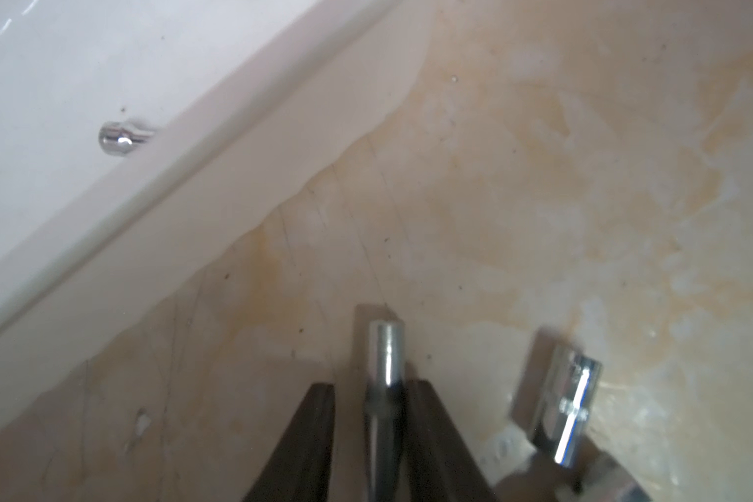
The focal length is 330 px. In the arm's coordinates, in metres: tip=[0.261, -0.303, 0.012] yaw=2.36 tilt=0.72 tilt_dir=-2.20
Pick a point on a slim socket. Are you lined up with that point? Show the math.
Slim socket: pixel (384, 354)
Spot straight below the gripper: (366, 398)
Error right in the image ≈ 0.006 m
Error up in the image ≈ 0.011 m
Image right, in the arm's axes = (cos(yaw), sin(yaw)) = (cos(2.36), sin(2.36)) = (-0.710, 0.704)
Image up, in the arm's axes = (-sin(yaw), cos(yaw)) = (-0.704, -0.710)
Move = error right × image right + error up × image up = 0.006 × (-0.710, 0.704) + 0.011 × (-0.704, -0.710) = (-0.012, -0.004) m
Target = tip + move = (0.261, -0.303) + (-0.012, -0.004) = (0.249, -0.307) m
Distance to move = √((-0.012)² + (-0.004)²) = 0.013 m
Lined up (within 0.02 m)? 0.013 < 0.02, so yes
